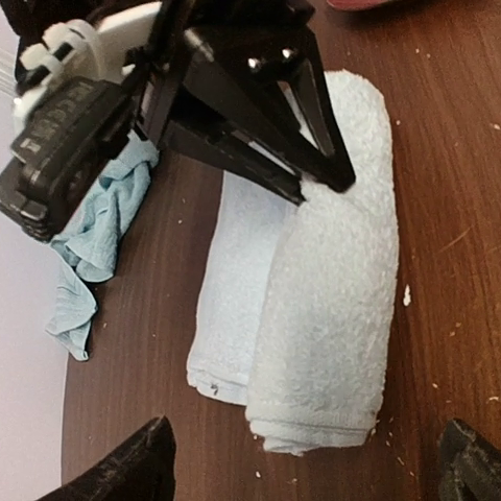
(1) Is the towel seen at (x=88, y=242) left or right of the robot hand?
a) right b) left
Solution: b) left
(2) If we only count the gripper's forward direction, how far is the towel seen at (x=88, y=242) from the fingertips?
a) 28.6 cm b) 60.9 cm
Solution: a) 28.6 cm
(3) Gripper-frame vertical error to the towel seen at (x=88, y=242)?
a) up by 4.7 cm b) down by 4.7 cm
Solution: b) down by 4.7 cm
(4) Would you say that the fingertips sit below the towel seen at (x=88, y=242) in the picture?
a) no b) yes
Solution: b) yes
